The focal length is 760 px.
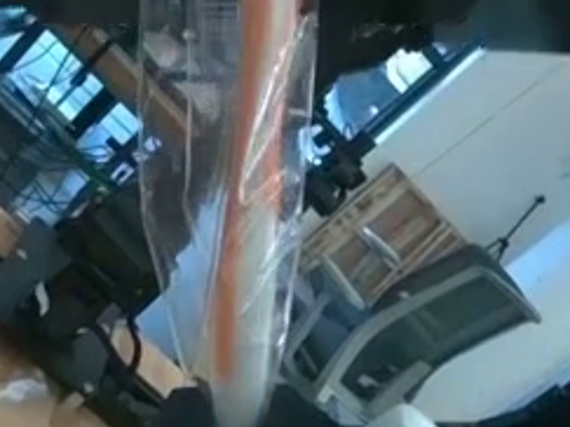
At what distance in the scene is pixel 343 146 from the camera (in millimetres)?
2265

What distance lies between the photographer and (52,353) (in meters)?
0.599

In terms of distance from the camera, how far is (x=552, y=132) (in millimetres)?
4712

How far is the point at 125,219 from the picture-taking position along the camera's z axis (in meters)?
0.583

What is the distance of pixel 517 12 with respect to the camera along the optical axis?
146 mm

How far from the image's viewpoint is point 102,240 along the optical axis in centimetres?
58.2

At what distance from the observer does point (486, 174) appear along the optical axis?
15.779 feet

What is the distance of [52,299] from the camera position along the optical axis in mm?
608

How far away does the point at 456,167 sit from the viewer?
483.8 cm
